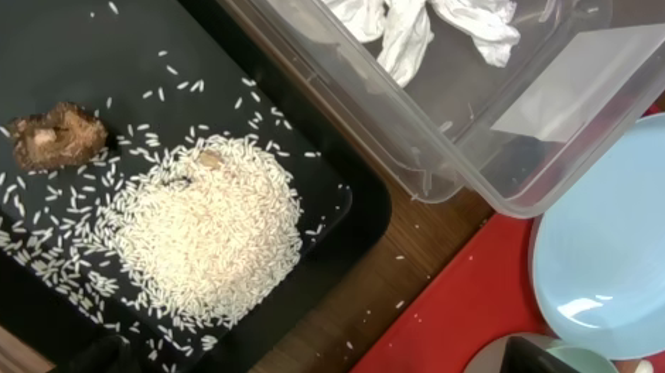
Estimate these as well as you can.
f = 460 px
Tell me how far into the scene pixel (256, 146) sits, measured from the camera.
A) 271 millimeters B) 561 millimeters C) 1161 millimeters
A) 271 millimeters
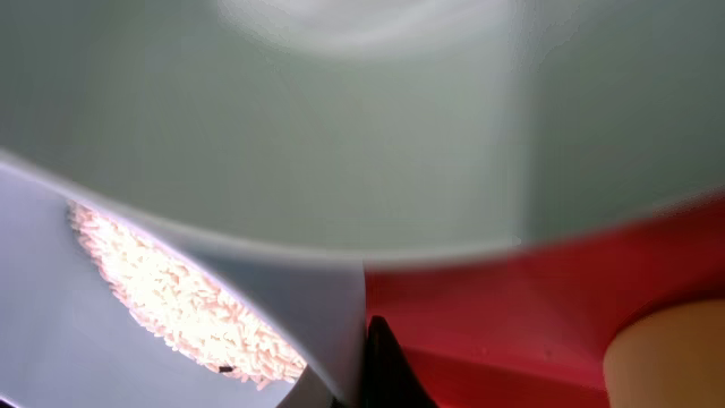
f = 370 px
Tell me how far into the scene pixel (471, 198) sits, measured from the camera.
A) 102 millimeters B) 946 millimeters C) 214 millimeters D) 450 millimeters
A) 102 millimeters
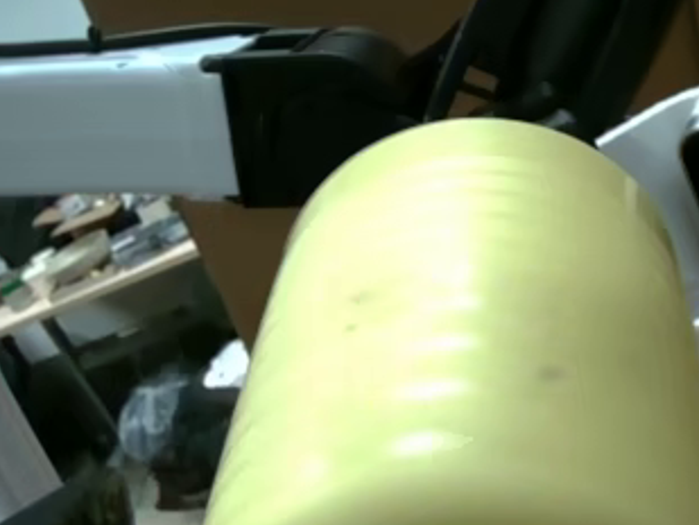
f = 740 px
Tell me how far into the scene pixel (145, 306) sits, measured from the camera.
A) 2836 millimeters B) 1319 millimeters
A) 2836 millimeters
